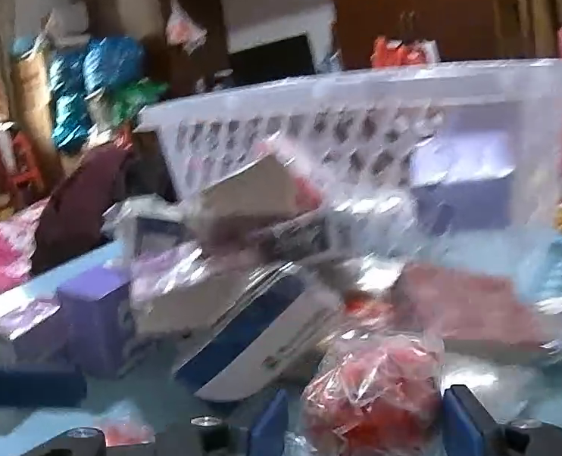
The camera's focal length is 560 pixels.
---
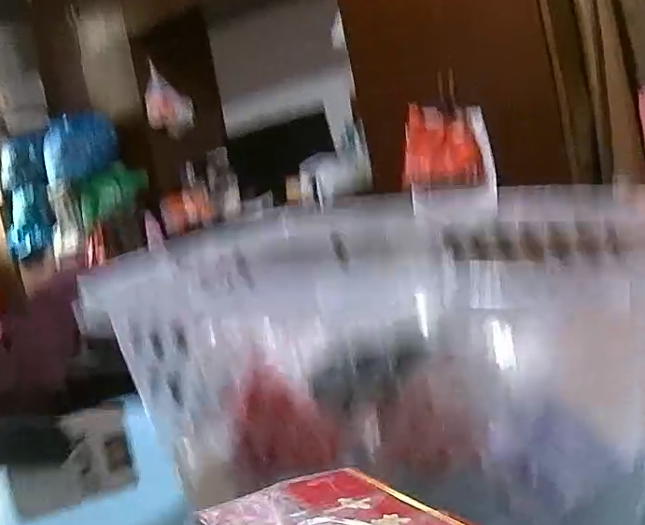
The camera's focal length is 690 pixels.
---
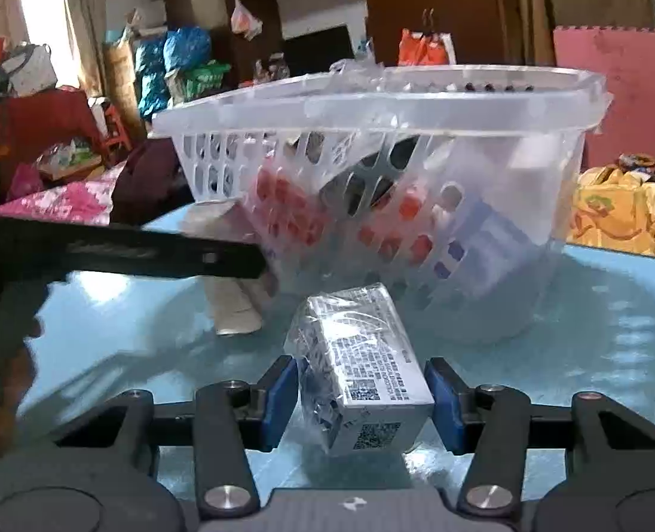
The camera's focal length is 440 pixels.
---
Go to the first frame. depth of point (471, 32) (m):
2.2
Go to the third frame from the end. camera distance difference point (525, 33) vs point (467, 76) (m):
2.1
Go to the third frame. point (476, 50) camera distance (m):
2.0
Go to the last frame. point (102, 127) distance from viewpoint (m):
3.1
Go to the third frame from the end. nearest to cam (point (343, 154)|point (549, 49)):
point (343, 154)
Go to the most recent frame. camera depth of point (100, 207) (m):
1.6
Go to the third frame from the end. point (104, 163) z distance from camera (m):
1.4
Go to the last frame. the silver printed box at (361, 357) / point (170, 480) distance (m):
0.1
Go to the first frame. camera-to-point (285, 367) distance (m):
0.2
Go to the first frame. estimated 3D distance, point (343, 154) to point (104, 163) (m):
1.3
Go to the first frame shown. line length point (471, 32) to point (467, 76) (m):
2.3
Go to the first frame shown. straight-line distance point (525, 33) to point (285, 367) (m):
2.6
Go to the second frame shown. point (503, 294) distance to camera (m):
0.2
